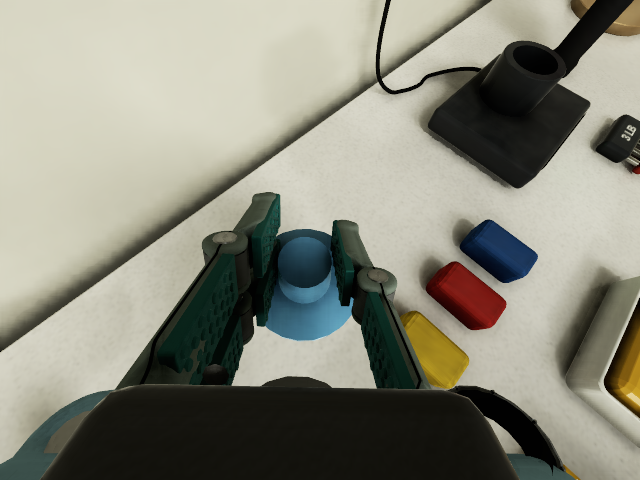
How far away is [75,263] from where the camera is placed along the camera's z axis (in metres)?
0.28

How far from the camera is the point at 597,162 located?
0.42 meters

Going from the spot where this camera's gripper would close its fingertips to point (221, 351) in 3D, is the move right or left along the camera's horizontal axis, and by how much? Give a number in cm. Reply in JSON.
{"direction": "left", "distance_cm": 2.3}

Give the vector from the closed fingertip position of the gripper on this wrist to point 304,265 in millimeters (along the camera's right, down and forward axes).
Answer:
(0, 7, -3)

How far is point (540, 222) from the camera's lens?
367 mm

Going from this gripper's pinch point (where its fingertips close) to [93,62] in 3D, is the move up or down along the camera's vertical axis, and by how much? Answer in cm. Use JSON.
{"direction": "up", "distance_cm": 12.7}

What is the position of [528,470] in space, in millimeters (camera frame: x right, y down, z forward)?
(28, 31, 36)

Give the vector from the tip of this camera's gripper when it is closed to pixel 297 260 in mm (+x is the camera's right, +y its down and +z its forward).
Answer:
(-4, 5, -2)

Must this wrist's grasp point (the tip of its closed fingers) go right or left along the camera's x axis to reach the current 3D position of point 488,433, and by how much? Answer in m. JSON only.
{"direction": "right", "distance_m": 0.019}

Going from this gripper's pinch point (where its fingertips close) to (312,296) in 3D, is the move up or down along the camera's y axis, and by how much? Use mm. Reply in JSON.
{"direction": "down", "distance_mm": 24}

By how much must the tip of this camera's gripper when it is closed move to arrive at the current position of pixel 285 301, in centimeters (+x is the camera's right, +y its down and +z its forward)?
(-1.2, 2.9, 1.8)

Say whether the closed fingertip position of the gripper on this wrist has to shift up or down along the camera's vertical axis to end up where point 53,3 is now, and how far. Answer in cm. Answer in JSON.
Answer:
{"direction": "up", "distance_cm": 14.0}

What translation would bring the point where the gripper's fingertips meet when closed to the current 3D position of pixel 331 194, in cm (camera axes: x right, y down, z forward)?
(2.3, -6.6, 23.1)

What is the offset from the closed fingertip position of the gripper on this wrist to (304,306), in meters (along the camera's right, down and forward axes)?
(-0.001, 0.032, 0.017)

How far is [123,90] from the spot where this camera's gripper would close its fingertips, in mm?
204

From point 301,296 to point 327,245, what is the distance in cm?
4.2

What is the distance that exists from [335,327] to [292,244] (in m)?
0.06

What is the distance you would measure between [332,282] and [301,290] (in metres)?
0.03

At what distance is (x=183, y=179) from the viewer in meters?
0.32

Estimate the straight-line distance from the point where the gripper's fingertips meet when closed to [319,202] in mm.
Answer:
232
